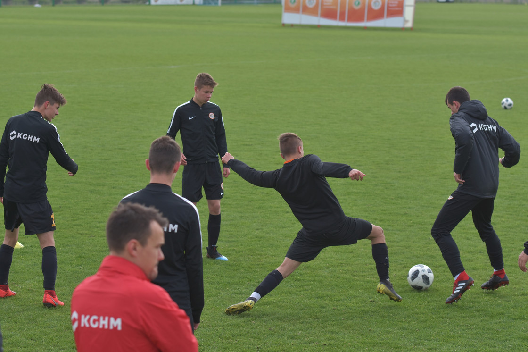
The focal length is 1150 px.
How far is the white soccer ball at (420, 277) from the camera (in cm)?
1296.1
